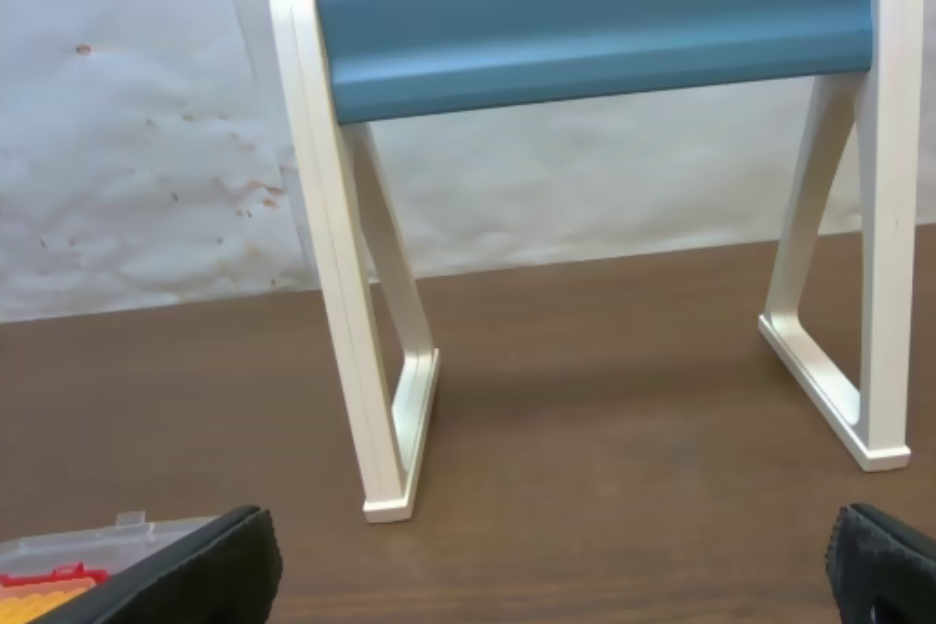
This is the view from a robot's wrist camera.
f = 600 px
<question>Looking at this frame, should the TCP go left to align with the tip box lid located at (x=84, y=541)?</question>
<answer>yes</answer>
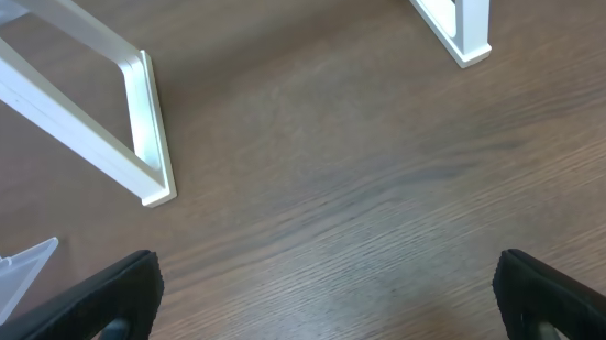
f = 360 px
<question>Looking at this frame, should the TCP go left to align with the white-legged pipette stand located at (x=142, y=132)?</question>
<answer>yes</answer>
